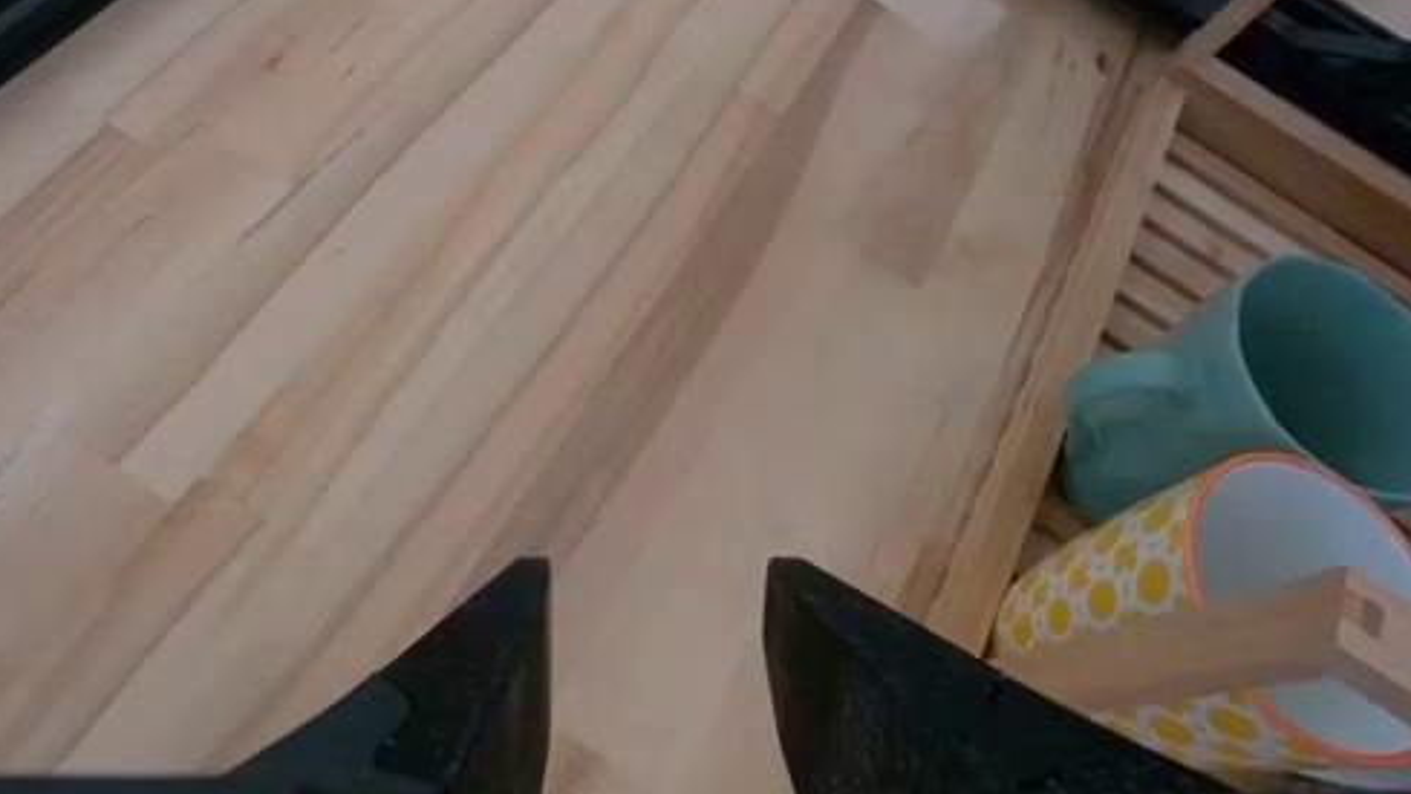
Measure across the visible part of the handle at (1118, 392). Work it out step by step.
Physical span ≈ 4.3 cm
Edge pixels: (1070, 416), (1179, 362)
Span in the image = √((1179 − 1070)² + (416 − 362)²) = 122 px
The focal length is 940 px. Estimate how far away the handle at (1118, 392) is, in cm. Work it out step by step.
Depth = focal length × physical span ÷ span in the image = 940 × 4.3 ÷ 122 = 33.1 cm
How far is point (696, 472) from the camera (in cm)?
34.8
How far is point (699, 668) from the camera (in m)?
0.319
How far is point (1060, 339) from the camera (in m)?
0.402
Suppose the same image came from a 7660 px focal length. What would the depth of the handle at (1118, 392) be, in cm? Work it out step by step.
Depth = focal length × physical span ÷ span in the image = 7660 × 4.3 ÷ 122 = 270.0 cm
